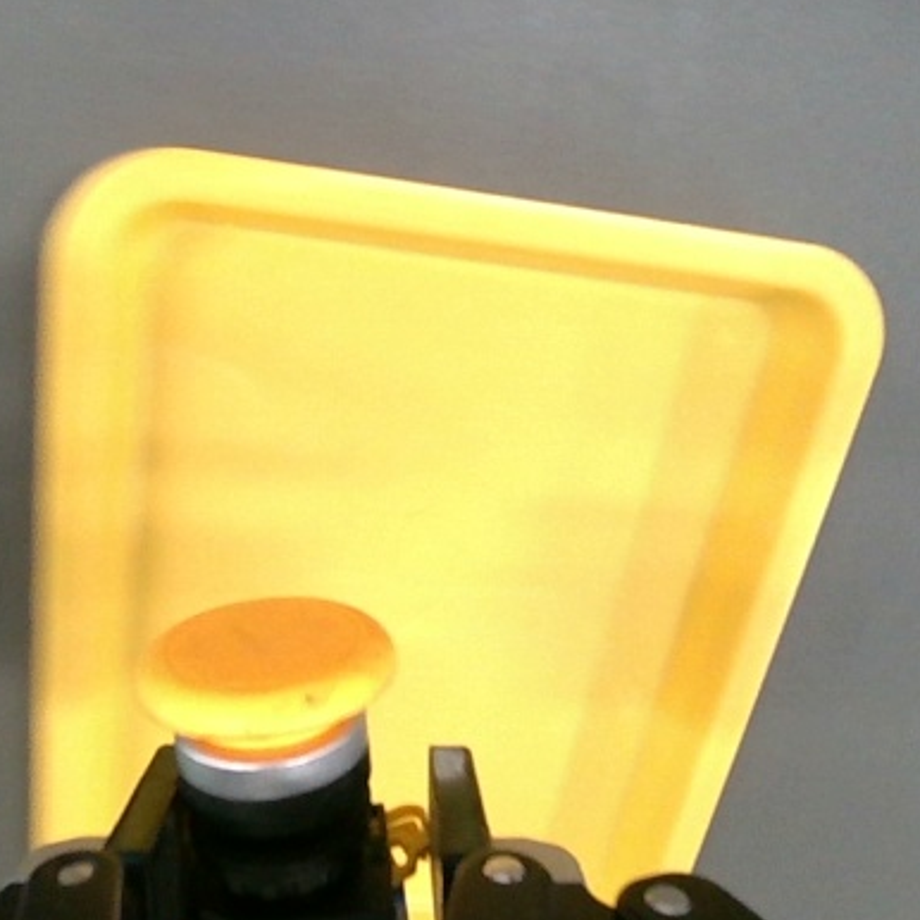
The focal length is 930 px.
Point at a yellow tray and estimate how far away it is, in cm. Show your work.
Pixel: (542, 434)
Endpoints: (40, 488), (803, 564)
Size in the image = sqrt((803 - 40)^2 + (564 - 488)^2) = 767 px
Physical size: about 26.8 cm
Depth = focal length * physical size / size in the image = 930 * 26.8 / 767 = 32.5 cm
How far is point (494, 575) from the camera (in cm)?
35.2
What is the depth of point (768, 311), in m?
0.320
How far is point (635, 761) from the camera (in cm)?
39.3
